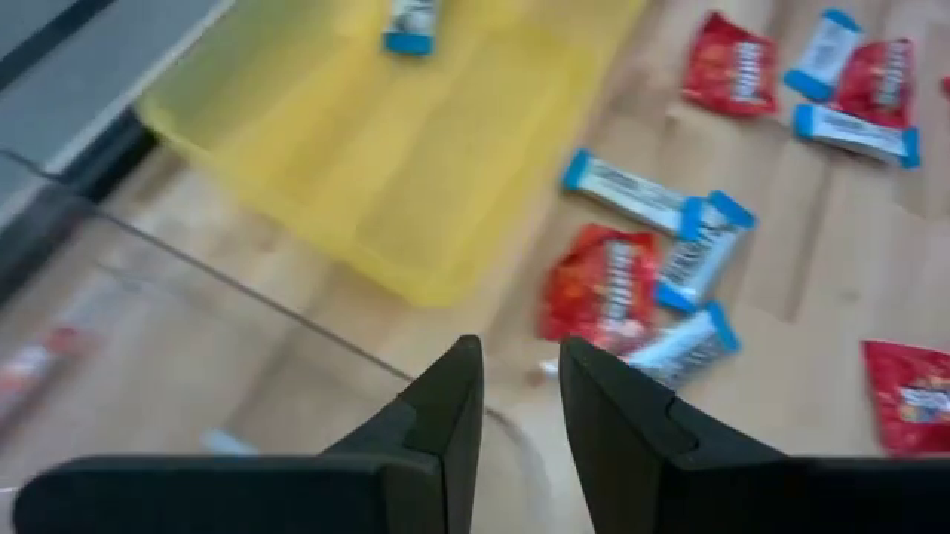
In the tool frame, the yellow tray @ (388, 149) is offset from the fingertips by 7.0 cm left, 2.4 cm up and 22.2 cm forward.
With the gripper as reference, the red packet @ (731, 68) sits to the right.
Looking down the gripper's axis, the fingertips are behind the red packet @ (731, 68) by 30.2 cm.
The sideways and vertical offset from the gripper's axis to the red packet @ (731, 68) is 18.3 cm right and 7.7 cm up.
